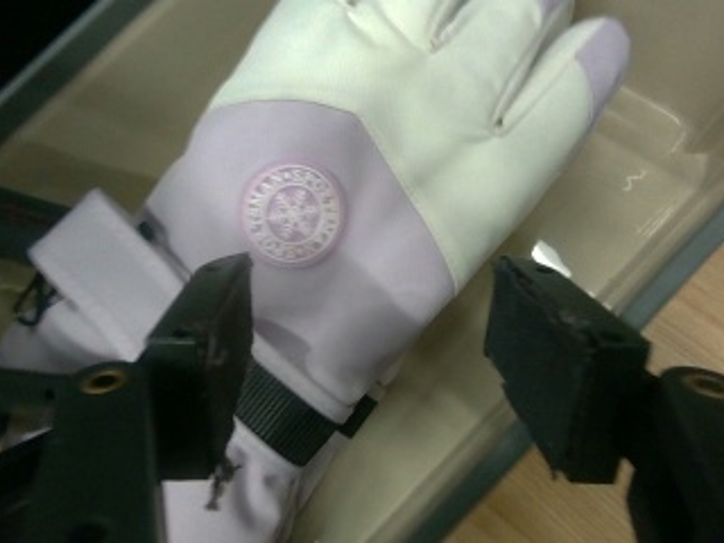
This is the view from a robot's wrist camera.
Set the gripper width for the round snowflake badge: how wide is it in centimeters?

2.8

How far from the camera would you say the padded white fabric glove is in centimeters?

13.7

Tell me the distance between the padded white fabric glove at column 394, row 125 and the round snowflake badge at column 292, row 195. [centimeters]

3.5

